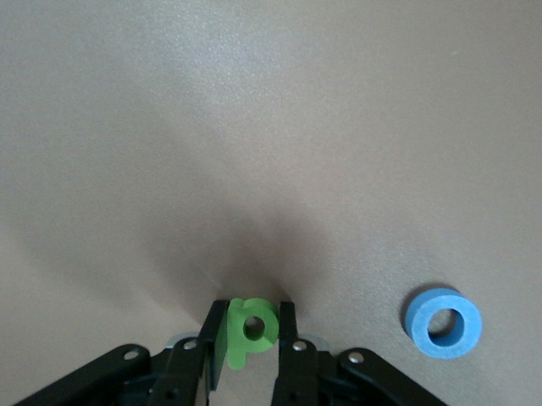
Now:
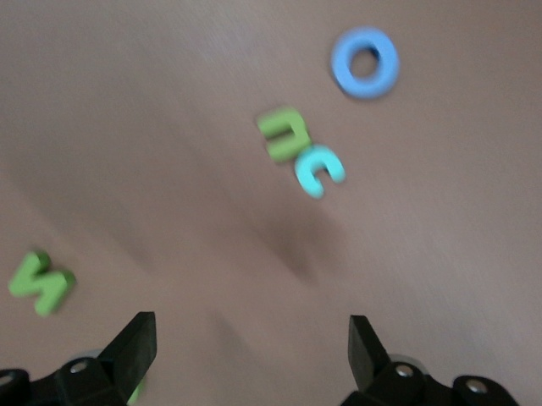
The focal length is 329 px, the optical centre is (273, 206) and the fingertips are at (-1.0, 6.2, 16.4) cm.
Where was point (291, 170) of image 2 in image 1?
out of view
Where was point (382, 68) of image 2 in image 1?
[460, 336]
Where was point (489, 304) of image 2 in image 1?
out of view
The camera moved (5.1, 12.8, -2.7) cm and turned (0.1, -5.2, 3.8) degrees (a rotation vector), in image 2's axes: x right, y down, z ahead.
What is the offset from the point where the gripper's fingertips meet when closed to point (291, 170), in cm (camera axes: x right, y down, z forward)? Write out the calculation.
Same point in image 1: out of view, so can't triangulate
Depth by eye ≈ 18.7 cm
Right of the camera = (x - centre x) * depth / focal length = (291 - 273) * 18.7 / 329 = 1.0 cm
Down from the camera = (y - centre y) * depth / focal length = (170 - 206) * 18.7 / 329 = -2.0 cm
From the fingertips = (right, down, depth) - fingertips = (1.0, -2.0, 18.7) - (-1.0, 6.2, 16.4) = (2.0, -8.2, 2.3) cm
Between the fingers? no
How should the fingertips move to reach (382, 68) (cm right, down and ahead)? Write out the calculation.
Same point in image 1: (460, 336)
Lens distortion: small
Without the rotation = (460, 336) rotated by (-0.1, 5.2, -3.8) degrees = (511, 330)
Parallax in y = 330 - 68 = 262 px
Pixels from centre = 330 - 206 = 124 px
Depth = (focal length * move down - pixels from centre * move ahead) / parallax = (329 * 12.8 - 124 * (-2.7)) / 262 = (4211.2 - (-334.8)) / 262 = 4546 / 262 = 17.4 cm
Right of the camera ≈ 5.8 cm
Down from the camera ≈ -7.4 cm
From the fingertips = (right, down, depth) - fingertips = (5.8, -7.4, 17.4) - (-1.0, 6.2, 16.4) = (6.8, -13.6, 1.0) cm
Between the fingers? no
